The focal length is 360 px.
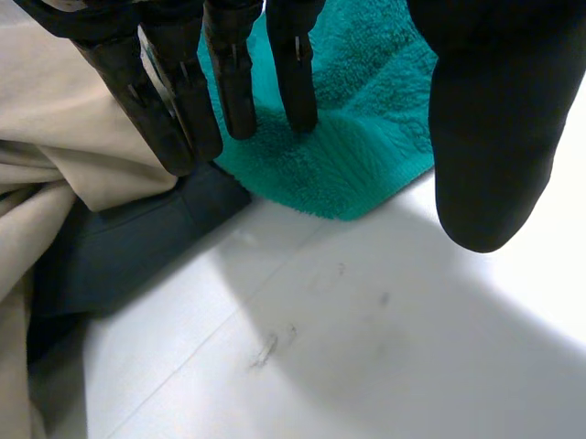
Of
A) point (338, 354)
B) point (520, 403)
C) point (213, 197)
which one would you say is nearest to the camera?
point (520, 403)

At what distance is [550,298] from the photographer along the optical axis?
140mm

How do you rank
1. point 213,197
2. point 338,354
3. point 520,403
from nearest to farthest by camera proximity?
point 520,403, point 338,354, point 213,197

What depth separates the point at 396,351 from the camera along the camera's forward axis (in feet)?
0.490

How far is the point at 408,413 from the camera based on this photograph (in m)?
0.136

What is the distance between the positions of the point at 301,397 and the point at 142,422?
85 millimetres

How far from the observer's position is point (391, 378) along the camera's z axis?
14.4 centimetres

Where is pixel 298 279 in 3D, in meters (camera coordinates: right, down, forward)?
(0.003, 0.029, 0.184)

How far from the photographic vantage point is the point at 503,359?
0.135m

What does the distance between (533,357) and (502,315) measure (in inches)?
0.68

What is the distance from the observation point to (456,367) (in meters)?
0.139

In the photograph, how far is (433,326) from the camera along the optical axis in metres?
0.149

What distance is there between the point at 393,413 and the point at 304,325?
5.3 centimetres

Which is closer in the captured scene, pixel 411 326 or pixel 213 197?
pixel 411 326

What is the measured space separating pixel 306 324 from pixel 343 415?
0.042m

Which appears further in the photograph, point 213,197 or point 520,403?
point 213,197

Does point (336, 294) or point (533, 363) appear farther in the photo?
point (336, 294)

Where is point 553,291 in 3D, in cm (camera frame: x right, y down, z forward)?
(10.3, 2.7, 14.1)

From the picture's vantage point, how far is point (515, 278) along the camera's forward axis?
0.486 feet

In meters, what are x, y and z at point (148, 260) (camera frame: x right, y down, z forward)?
(-0.090, 0.023, 0.222)

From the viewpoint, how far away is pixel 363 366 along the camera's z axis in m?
0.151

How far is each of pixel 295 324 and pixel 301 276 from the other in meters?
0.024

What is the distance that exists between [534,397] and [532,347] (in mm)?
18
